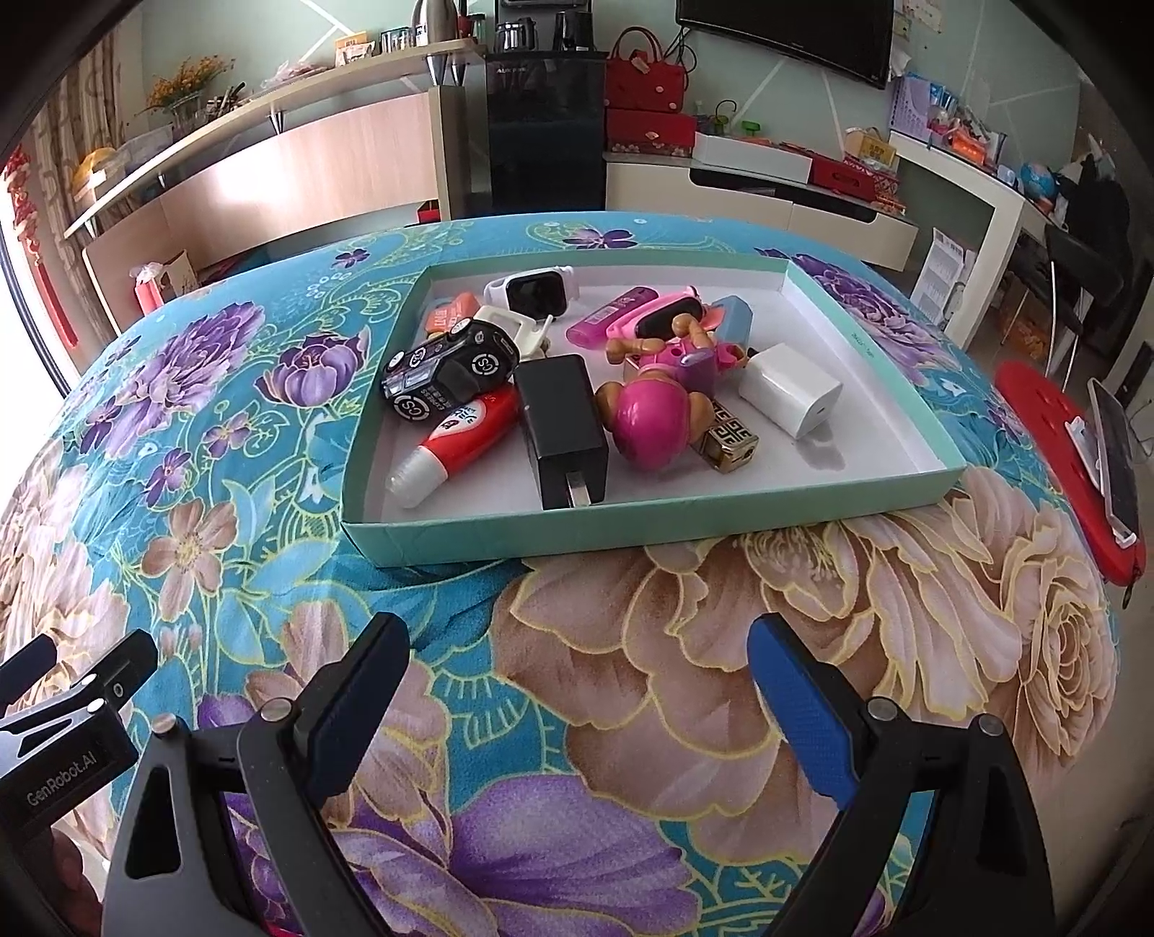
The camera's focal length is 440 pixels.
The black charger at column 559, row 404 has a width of 2.7 centimetres.
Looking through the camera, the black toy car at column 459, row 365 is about 17.9 centimetres away.
